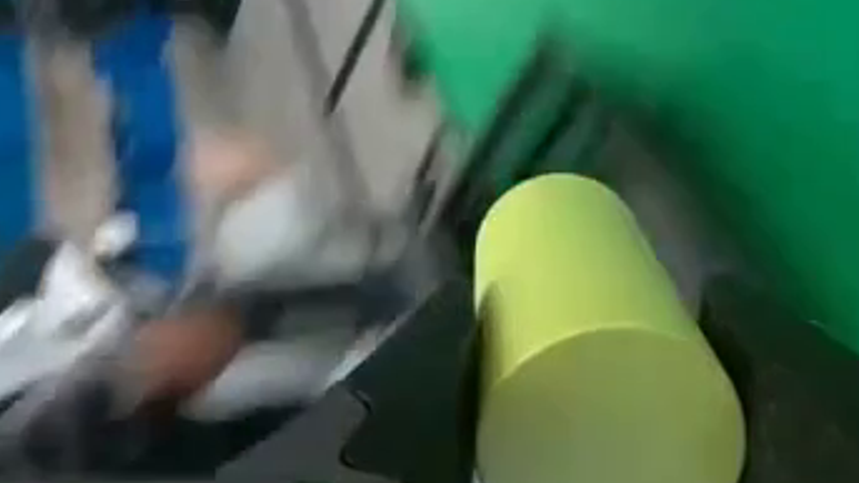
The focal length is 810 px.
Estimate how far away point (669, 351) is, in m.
0.080
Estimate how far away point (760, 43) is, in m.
0.270
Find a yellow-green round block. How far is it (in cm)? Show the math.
Location: (602, 364)
Edge pixels: (480, 369), (723, 365)
Size in the image = sqrt((723 - 480)^2 + (369 - 365)^2) = 243 px
True size ≈ 2.5 cm
Distance = focal length * true size / size in the image = 810 * 2.5 / 243 = 8.3 cm
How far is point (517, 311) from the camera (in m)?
0.090
